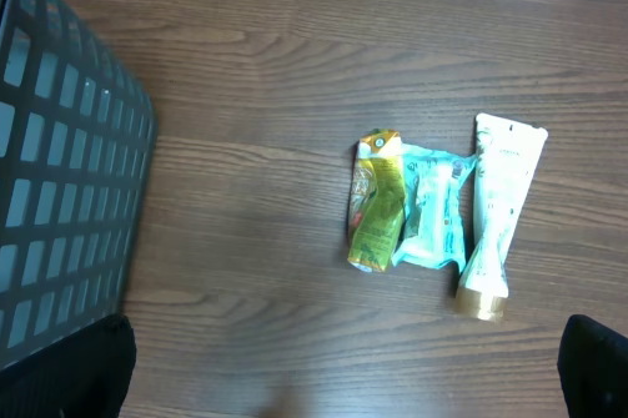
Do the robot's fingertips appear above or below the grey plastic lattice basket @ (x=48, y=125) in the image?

Below.

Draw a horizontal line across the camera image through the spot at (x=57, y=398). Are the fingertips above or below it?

Above.

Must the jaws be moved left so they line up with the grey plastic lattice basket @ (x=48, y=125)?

Yes

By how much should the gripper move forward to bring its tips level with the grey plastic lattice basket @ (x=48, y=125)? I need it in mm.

Roughly 152 millimeters.

